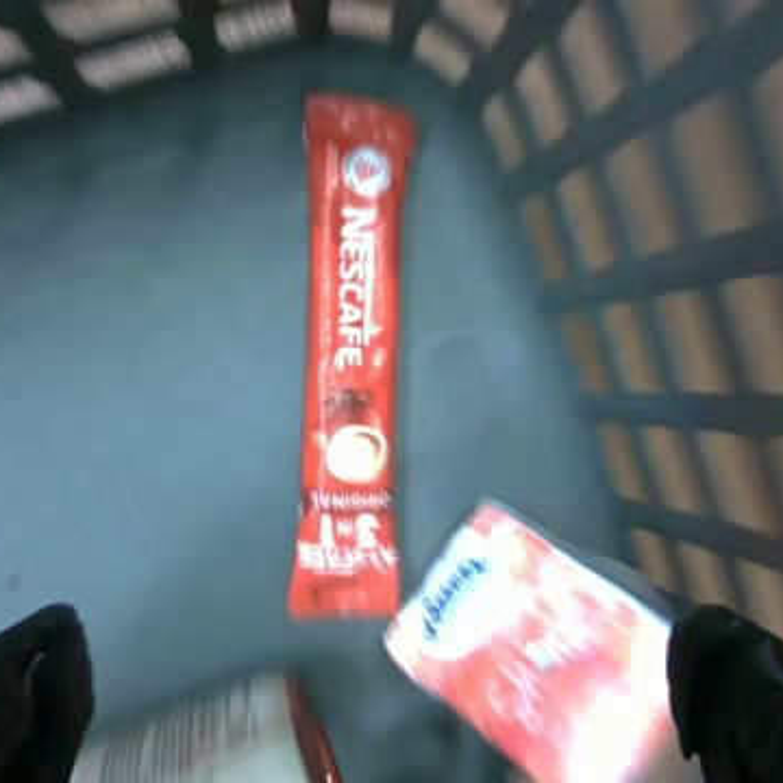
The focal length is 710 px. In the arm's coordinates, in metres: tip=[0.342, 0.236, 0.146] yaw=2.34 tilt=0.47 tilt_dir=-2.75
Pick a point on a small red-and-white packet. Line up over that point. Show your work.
Small red-and-white packet: pixel (525, 640)
Where the gripper would land: (310, 496)
Error right in the picture ≈ 0.056 m
Error up in the picture ≈ -0.034 m
Picture right, in the arm's axes = (cos(yaw), sin(yaw)) = (cos(2.34), sin(2.34)) = (-0.696, 0.718)
Picture up, in the arm's axes = (-sin(yaw), cos(yaw)) = (-0.718, -0.696)
Move = error right * picture right + error up * picture up = 0.056 * (-0.696, 0.718) + (-0.034) * (-0.718, -0.696) = (-0.015, 0.064) m
Target = tip + move = (0.342, 0.236) + (-0.015, 0.064) = (0.327, 0.300) m
Length of the move = sqrt((-0.015)^2 + 0.064^2) = 0.066 m
Already lined up (within 0.02 m)? 0.066 >= 0.02, so no
